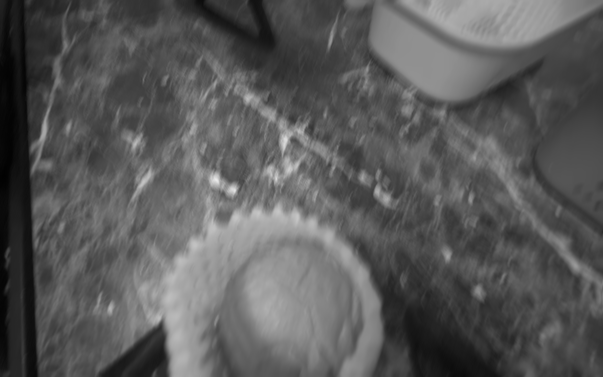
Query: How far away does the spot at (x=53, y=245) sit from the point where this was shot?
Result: 15.6 cm
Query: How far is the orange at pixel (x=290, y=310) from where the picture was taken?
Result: 7.9 cm
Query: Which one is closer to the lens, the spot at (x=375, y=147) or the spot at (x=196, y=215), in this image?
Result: The spot at (x=196, y=215)
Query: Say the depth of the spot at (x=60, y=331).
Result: 13.2 cm
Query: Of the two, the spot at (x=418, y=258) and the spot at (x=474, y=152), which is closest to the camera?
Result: The spot at (x=418, y=258)
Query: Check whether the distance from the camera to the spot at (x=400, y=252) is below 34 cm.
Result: Yes
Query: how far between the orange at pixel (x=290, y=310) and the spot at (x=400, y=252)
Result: 10.9 cm
